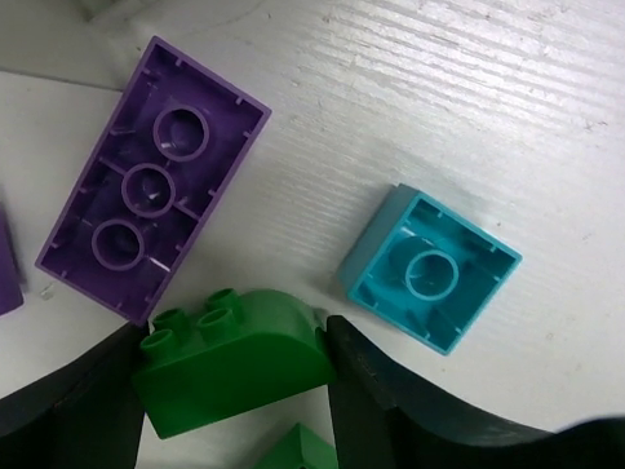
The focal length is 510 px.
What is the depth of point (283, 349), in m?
0.123
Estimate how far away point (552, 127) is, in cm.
13.7
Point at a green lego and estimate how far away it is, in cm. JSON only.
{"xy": [226, 361], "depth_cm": 12.3}
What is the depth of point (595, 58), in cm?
13.3
